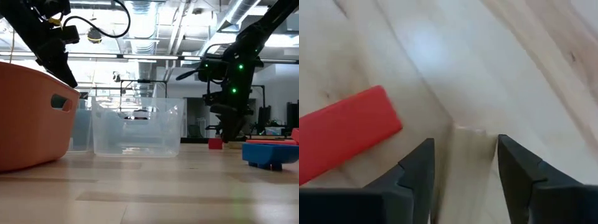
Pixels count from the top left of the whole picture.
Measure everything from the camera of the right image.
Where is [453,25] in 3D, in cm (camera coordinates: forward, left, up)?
(11.6, -0.2, 4.9)

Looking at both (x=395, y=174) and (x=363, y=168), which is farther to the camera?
(x=363, y=168)

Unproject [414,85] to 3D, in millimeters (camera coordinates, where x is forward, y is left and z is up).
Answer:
(115, 20, 15)

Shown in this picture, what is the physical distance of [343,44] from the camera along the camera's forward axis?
0.109 metres

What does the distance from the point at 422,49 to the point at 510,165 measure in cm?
7.6

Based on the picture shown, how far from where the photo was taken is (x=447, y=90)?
11.7cm

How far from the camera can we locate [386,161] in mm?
115

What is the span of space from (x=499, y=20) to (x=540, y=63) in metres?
0.035

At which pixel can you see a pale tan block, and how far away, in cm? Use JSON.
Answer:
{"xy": [473, 168], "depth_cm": 10.8}

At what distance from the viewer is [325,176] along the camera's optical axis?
0.112m

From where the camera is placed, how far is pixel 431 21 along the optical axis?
0.114 metres

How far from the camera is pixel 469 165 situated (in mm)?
107

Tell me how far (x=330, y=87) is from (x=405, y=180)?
0.254 ft

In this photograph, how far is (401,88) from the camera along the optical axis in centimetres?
11.4

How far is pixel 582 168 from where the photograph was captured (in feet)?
0.426

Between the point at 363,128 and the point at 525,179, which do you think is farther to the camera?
the point at 363,128

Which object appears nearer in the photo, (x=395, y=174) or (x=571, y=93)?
(x=395, y=174)

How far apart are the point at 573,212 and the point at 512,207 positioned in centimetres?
4.6
